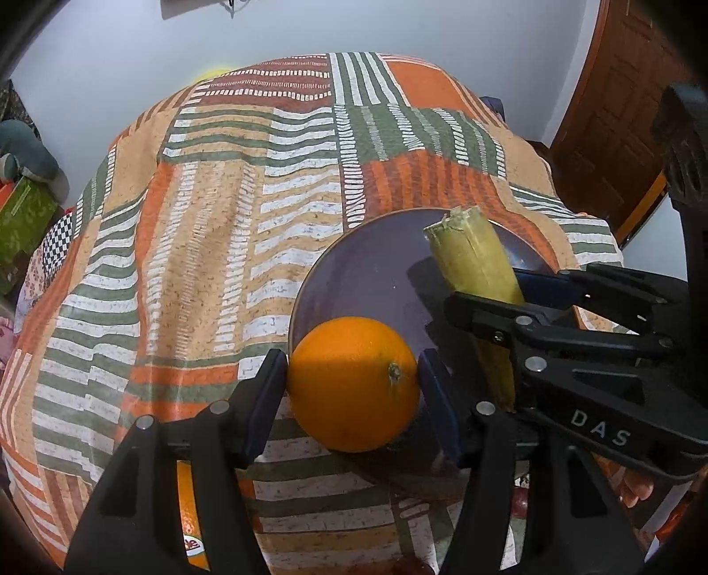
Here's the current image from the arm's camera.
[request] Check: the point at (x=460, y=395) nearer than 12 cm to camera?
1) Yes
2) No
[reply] 1
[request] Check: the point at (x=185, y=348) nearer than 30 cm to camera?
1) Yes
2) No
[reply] 1
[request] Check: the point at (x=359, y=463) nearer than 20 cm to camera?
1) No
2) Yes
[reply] 2
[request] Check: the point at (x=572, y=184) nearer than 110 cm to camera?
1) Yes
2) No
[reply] 2
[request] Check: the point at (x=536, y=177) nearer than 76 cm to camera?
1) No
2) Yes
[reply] 2
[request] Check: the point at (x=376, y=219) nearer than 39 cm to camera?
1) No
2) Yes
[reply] 2
